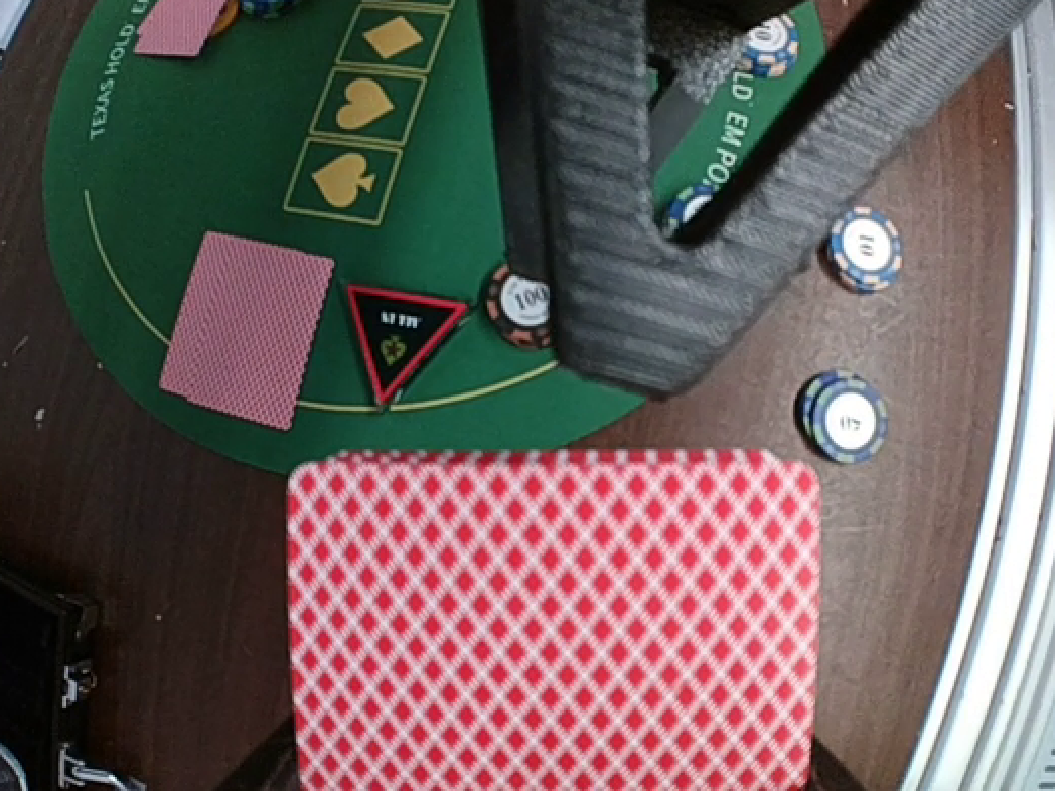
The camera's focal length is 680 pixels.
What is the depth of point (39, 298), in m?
0.34
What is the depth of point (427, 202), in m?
0.32
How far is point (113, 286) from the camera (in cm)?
33.0
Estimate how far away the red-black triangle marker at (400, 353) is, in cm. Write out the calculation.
True size ~ 4.7 cm
Endpoints: (394, 395), (409, 295)
Apparent size = sqrt((409 - 394)**2 + (395 - 295)**2) = 101 px
Distance = focal length * true size / apparent size = 680 * 4.7 / 101 = 31.6 cm
